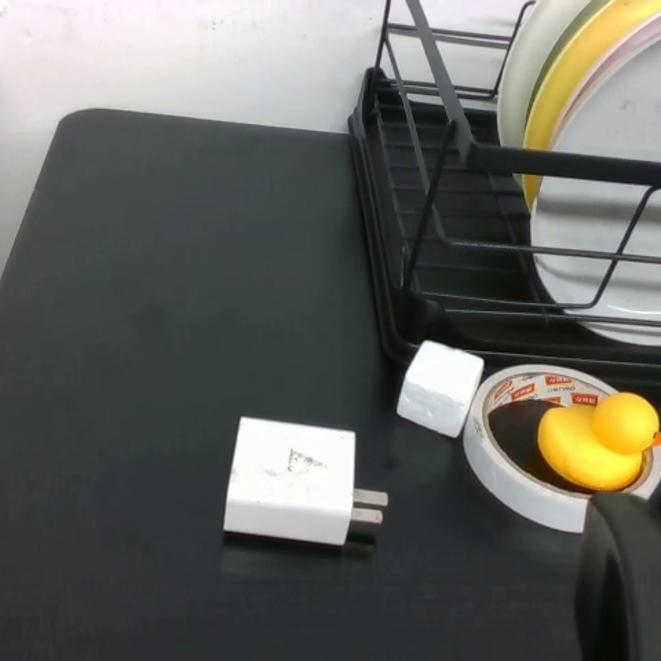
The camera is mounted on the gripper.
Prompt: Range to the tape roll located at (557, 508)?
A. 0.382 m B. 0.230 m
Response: A

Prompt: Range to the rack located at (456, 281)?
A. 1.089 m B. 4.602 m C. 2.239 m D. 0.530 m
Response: D

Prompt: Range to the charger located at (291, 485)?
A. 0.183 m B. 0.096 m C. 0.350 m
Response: C

